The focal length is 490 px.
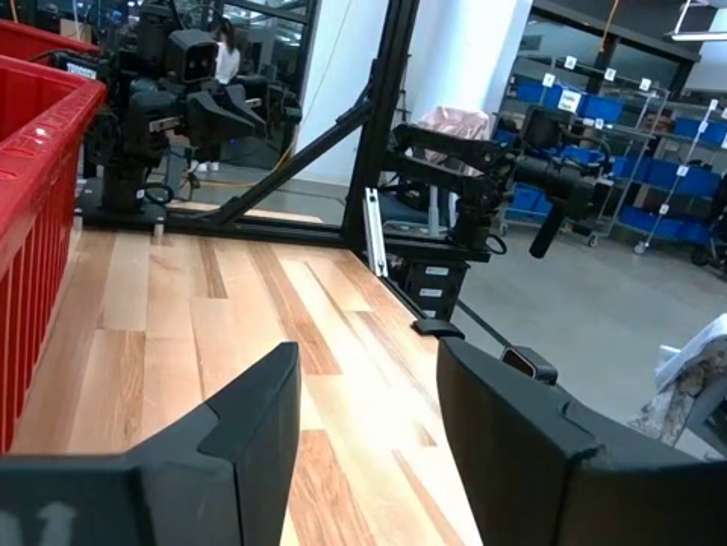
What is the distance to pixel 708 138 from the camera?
5.255m

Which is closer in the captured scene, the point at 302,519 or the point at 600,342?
the point at 302,519

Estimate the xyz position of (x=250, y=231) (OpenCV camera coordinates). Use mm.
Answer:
(-184, -67, 784)

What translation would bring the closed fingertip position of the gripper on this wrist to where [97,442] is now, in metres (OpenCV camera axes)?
(-0.180, 0.093, 0.204)

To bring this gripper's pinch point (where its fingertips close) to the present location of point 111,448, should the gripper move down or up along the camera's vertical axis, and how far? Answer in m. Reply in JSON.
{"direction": "down", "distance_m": 0.096}

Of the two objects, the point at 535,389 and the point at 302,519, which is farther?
the point at 302,519

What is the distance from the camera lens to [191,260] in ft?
2.126

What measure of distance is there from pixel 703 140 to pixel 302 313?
6058mm

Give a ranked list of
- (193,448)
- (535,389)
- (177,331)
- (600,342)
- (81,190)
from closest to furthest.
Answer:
(193,448), (535,389), (177,331), (81,190), (600,342)

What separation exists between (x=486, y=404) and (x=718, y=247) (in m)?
6.419

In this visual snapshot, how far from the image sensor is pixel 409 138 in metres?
0.858

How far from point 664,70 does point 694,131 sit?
71.1cm

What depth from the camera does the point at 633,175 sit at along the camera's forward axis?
17.660ft

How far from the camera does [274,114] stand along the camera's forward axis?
64.8cm

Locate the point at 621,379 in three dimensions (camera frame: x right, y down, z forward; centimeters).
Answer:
(139.2, 58.0, 273.5)

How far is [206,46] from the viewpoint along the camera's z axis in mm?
550

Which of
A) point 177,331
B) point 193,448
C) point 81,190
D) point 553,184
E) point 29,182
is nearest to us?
point 193,448

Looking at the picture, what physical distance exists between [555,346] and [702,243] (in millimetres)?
3546

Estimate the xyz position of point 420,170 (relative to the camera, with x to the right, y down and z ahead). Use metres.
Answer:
(0.098, -0.179, 0.872)

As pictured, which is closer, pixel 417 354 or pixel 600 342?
pixel 417 354

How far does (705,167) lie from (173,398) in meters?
6.241

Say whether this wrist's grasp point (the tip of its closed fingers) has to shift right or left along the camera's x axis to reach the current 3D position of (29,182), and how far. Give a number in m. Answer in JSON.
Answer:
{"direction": "left", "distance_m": 0.093}

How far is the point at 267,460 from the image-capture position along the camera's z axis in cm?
7.0

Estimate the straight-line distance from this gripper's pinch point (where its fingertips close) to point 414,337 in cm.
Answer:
47.9

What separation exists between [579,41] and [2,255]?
599.9 centimetres

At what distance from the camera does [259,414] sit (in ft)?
0.225

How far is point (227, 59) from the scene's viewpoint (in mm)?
603
